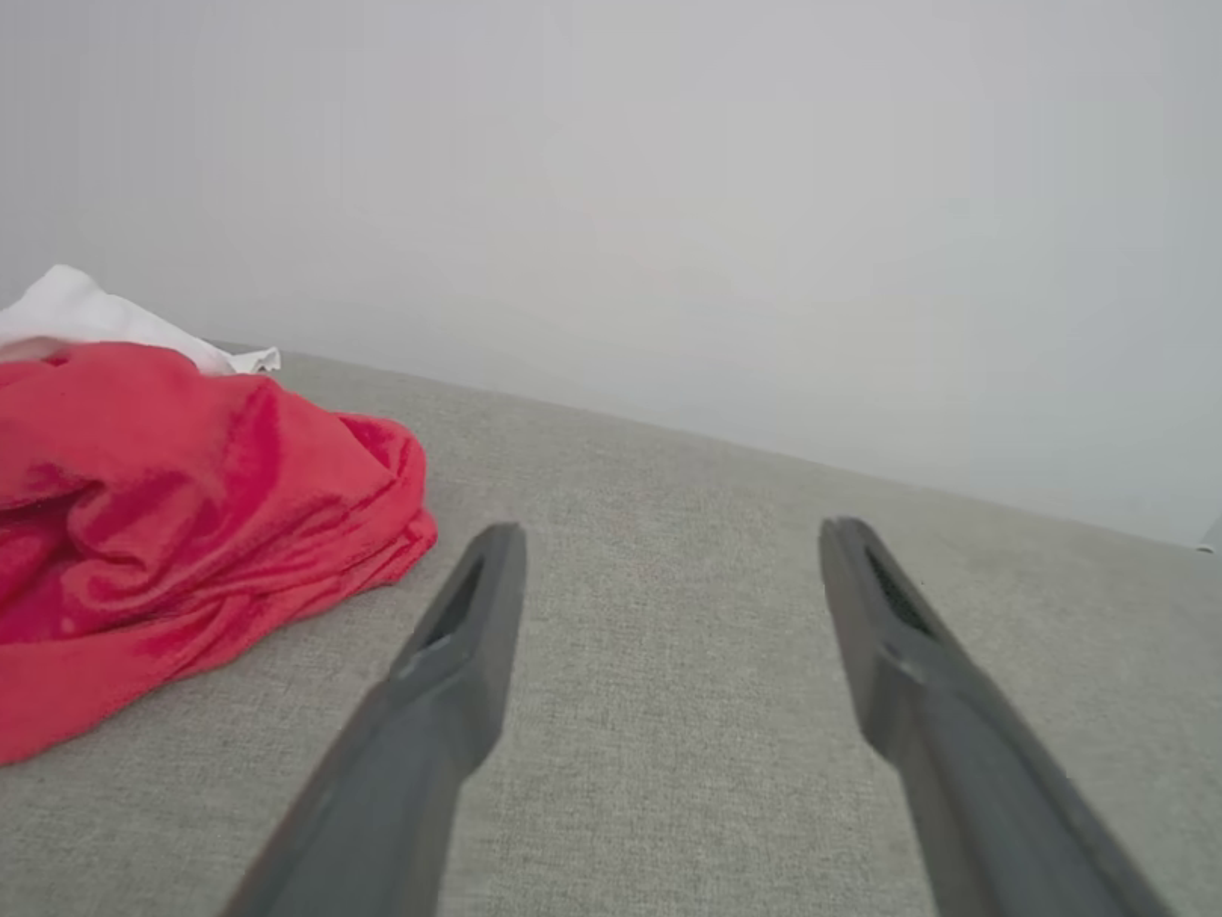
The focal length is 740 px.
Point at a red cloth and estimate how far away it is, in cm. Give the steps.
Pixel: (65, 517)
Endpoints: (69, 349), (82, 732)
Span in pixels = sqrt((82 - 69)^2 + (732 - 349)^2) = 383 px
Real span ≈ 11.7 cm
Depth = focal length * real span / span in pixels = 740 * 11.7 / 383 = 22.6 cm
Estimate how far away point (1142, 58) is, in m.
0.55
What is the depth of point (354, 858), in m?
0.06
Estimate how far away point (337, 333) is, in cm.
60.0
